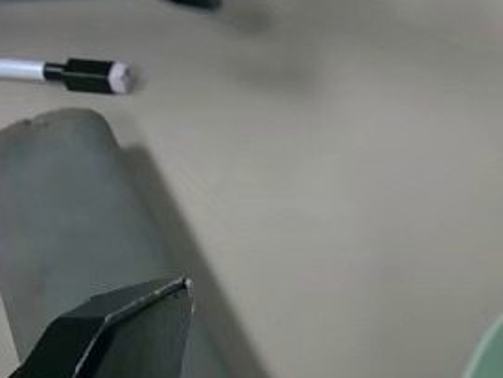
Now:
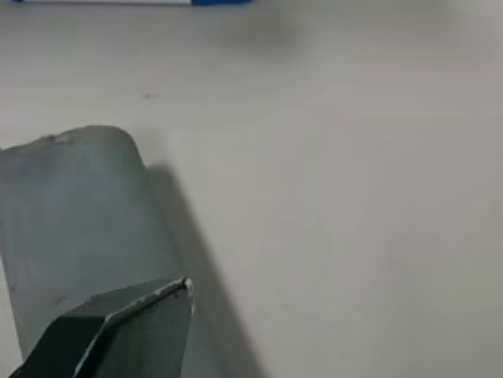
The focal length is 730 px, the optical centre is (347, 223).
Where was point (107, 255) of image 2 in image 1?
[87, 228]
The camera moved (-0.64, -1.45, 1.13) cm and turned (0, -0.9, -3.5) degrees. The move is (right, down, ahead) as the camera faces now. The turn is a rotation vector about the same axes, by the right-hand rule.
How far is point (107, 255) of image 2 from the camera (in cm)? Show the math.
In image 1: (87, 228)
Lens distortion: small
With the camera's turn undone = (87, 228) rotated by (0, 0.9, 3.5) degrees = (100, 213)
Shift in y = 213 - 255 = -42 px
Pixels from centre = 213 - 223 = -10 px
Depth = (focal length * move down - pixels from centre * move ahead) / shift = (730 * (-1.45) - (-10) * 1.13) / (-42) = (-1058.5 - (-11.3)) / (-42) = -1047.2 / (-42) = 24.9 cm
